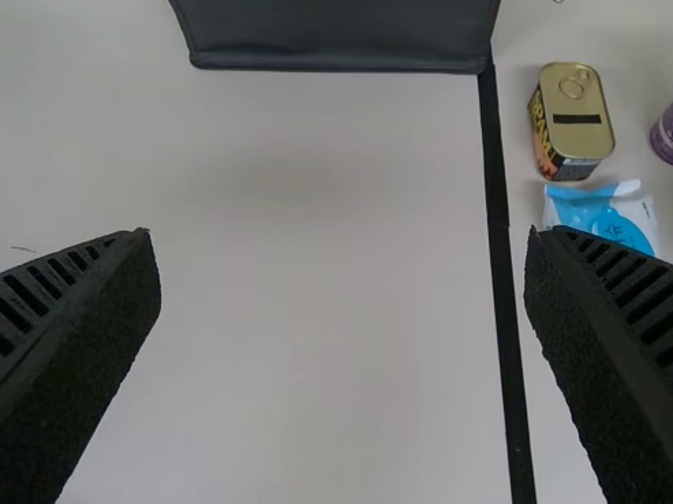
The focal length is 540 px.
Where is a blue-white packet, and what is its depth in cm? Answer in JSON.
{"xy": [617, 212], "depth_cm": 42.2}
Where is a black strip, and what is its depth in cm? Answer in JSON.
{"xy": [490, 119], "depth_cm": 52.1}
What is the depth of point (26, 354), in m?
0.074
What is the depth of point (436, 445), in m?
0.398
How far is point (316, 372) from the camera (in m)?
0.419
